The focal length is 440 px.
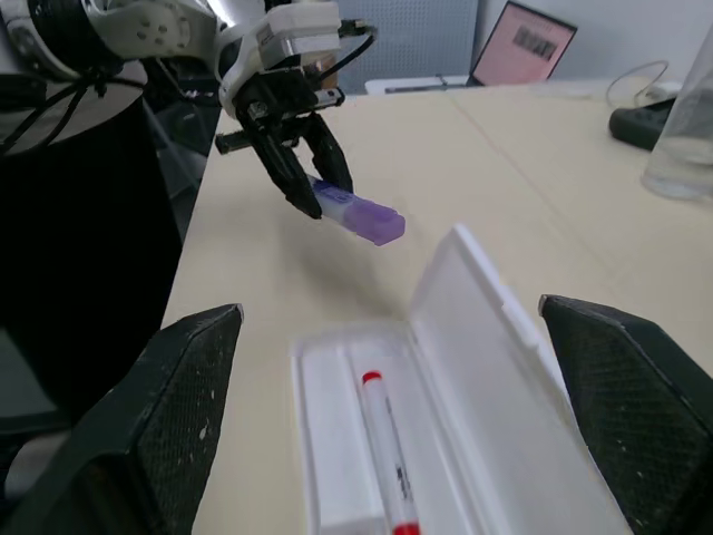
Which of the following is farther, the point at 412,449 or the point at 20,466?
the point at 20,466

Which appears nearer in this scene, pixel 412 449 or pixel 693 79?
pixel 412 449

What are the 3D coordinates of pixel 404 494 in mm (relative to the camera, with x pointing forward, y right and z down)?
(240, 29, 123)

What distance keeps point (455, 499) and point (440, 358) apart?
8.5cm

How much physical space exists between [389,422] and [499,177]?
1.212 feet

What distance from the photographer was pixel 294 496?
24.2cm

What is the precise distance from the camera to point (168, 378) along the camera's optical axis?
0.065 metres

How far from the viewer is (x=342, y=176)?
345mm

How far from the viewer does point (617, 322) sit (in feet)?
0.245

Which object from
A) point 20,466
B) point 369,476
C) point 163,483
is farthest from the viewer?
point 20,466

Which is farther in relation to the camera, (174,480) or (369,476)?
(369,476)

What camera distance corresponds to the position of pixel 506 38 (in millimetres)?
1147

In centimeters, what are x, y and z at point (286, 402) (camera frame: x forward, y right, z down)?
(28.8, -4.3, 8.8)

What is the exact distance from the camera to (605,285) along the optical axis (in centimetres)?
38.2

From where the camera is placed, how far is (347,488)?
244mm

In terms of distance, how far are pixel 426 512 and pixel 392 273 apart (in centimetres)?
20.1

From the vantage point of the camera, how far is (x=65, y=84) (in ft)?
1.169

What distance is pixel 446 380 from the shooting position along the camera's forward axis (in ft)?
0.925

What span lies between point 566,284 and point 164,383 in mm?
385

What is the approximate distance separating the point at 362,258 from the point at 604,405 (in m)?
0.333

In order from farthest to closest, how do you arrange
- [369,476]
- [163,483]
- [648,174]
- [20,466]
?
[648,174], [20,466], [369,476], [163,483]

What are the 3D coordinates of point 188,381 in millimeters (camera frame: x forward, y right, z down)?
(71, -27, 18)
